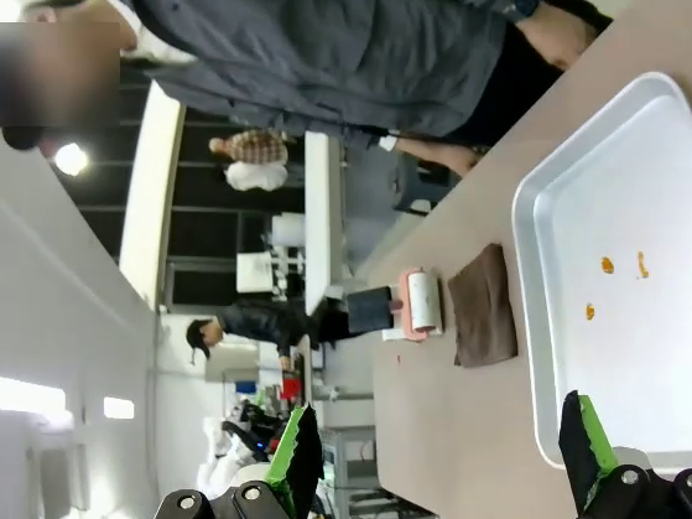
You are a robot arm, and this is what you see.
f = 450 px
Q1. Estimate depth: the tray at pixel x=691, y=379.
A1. 29.6 cm.

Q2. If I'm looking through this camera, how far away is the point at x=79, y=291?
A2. 321.6 cm.

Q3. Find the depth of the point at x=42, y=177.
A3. 246.2 cm.

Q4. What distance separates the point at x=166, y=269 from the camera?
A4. 620.0 cm.

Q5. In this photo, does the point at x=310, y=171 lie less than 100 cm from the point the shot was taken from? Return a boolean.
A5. False

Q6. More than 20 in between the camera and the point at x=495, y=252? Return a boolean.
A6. True

